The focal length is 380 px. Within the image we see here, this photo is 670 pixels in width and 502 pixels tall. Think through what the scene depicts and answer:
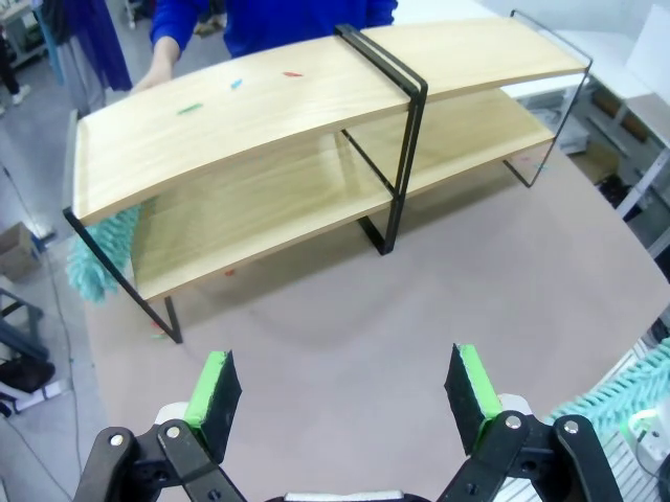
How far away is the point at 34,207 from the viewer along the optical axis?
1.696 metres

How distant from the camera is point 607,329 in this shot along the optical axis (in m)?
0.621

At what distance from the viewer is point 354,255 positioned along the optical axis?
0.707m

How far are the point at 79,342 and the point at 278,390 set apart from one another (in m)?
1.380

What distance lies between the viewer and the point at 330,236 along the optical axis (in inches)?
28.71

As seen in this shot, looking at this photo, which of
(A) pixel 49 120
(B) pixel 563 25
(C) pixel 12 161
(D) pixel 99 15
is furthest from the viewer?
(A) pixel 49 120

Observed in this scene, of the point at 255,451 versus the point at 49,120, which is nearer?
the point at 255,451

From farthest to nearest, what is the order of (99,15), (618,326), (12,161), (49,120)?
(49,120) > (12,161) > (99,15) > (618,326)

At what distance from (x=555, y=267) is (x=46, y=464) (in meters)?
1.977

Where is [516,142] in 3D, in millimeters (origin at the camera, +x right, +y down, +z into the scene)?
(349, -219, 650)

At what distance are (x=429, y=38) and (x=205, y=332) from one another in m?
0.614

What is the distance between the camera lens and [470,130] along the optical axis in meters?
0.663

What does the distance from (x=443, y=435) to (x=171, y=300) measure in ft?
1.737

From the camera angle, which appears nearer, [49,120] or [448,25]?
[448,25]

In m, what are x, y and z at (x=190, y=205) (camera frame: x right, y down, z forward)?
(-0.230, -0.081, 0.571)

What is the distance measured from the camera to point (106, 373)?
57.7 cm

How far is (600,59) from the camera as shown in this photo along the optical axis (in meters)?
1.459

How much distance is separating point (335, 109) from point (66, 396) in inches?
65.73

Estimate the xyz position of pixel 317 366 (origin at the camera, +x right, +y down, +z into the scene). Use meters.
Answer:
(-0.028, 0.179, 0.599)

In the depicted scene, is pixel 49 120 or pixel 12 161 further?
pixel 49 120

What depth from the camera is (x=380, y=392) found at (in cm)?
57.8

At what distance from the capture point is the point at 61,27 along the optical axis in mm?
1467

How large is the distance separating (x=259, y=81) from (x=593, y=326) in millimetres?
735
